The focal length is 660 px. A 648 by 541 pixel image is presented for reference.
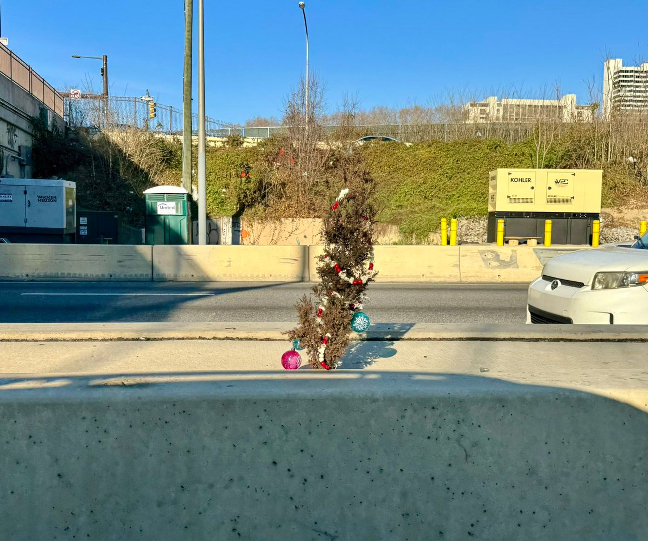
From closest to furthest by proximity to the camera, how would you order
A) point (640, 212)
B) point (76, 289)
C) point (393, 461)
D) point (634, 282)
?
point (393, 461)
point (634, 282)
point (76, 289)
point (640, 212)

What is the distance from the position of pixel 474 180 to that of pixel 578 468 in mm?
27994

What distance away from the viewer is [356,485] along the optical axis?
2580 millimetres

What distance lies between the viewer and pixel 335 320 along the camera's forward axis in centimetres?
414

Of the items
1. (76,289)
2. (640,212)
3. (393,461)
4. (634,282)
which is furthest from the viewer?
(640,212)

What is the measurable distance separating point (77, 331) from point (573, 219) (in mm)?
20357

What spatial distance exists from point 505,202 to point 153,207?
11889 mm

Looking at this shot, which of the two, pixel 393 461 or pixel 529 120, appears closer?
pixel 393 461

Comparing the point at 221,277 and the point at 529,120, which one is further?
the point at 529,120

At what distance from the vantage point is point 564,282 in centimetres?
676

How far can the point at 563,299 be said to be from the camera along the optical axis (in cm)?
652

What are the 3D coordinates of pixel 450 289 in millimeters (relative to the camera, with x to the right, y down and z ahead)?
(2752, 411, 14352)

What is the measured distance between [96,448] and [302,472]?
791 mm

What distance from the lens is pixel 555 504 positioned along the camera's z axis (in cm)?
261

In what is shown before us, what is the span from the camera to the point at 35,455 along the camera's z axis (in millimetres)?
2488

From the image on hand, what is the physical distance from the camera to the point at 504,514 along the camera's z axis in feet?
8.56

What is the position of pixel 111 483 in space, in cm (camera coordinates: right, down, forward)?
(-81, 81, 252)

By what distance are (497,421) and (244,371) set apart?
1.63 meters

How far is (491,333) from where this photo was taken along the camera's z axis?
18.4 feet

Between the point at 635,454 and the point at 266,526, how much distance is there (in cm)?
148

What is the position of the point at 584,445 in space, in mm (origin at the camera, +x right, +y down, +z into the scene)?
(1022, 685, 2594)

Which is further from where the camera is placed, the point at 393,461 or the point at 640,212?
the point at 640,212

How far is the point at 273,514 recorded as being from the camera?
8.44 feet
